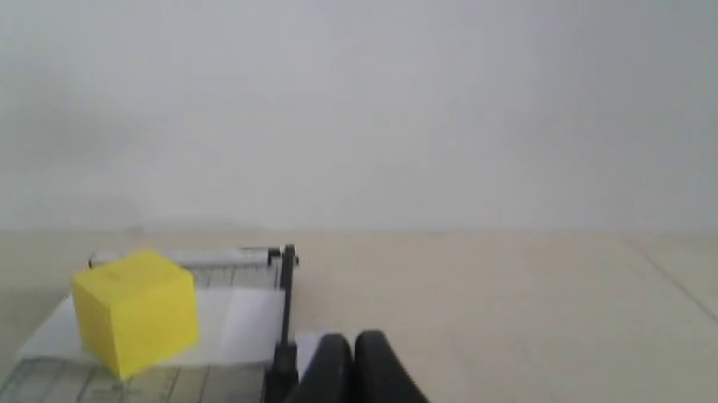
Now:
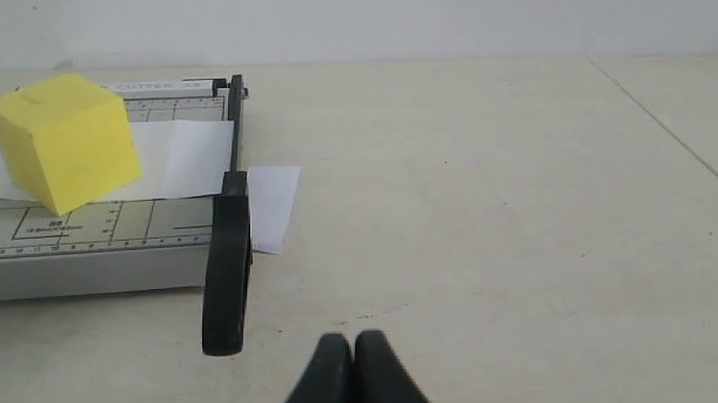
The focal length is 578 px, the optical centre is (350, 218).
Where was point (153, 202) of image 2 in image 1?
[208, 369]
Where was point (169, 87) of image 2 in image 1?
[230, 256]
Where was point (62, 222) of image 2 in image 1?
[123, 386]
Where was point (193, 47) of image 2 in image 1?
[252, 217]
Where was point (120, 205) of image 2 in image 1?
[177, 370]
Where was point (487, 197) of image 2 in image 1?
[527, 374]
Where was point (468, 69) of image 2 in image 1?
[505, 242]
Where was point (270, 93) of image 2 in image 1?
[319, 260]
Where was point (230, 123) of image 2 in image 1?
[283, 294]
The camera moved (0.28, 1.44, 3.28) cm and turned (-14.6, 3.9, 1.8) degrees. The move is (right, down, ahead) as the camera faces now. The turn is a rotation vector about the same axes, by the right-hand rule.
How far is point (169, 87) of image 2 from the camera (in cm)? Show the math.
Same point in image 1: (230, 256)
Lens distortion: small
Corrected for the turn = (230, 256) rotated by (14.6, -3.9, -1.8) degrees = (185, 111)
Shift in y = 111 - 87 = 24 px
Pixels from centre = 111 - 218 = -107 px
Depth = (focal length * move down - pixels from centre * move ahead) / shift = (578 * 1.44 - (-107) * 3.28) / 24 = (832.32 - (-350.96)) / 24 = 1183.28 / 24 = 49.3 cm
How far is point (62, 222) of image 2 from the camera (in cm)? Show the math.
Same point in image 1: (123, 386)
Lens distortion: small
Corrected for the turn = (123, 386) rotated by (14.6, -3.9, -1.8) degrees = (90, 244)
Shift in x = 90 - 62 = 28 px
Pixels from centre = 90 - 350 = -260 px
Depth = (focal length * move right - pixels from centre * move ahead) / shift = (578 * 0.28 - (-260) * 3.28) / 28 = (161.84 - (-852.8)) / 28 = 1014.64 / 28 = 36.2 cm
